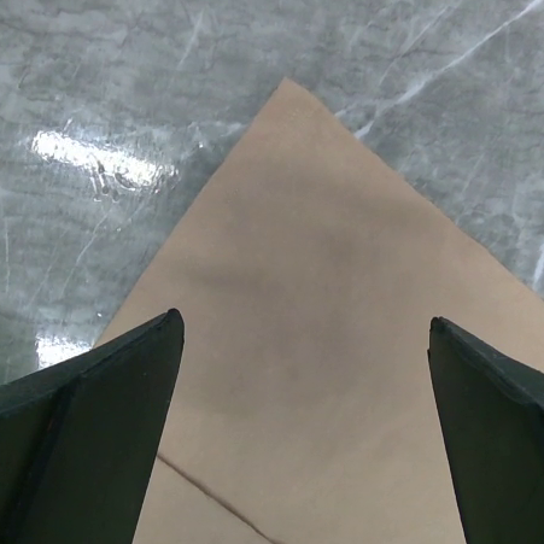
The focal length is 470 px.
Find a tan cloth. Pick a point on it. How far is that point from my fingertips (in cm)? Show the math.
Where the fingertips would meet: pixel (303, 325), depth ~ 14.9 cm
Tan cloth: pixel (309, 267), depth ~ 25.8 cm
Forward = object depth - fingertip depth = 25.8 - 14.9 = 10.9 cm
Right of the fingertips ~ -0.1 cm
Down from the fingertips ~ -1.9 cm
Straight-line distance = sqrt(forward**2 + right**2 + down**2) = sqrt(10.9**2 + (-0.1)**2 + (-1.9)**2) = 11.1 cm
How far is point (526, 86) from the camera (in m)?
0.276
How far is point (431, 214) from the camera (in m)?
0.273
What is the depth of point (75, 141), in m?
0.219
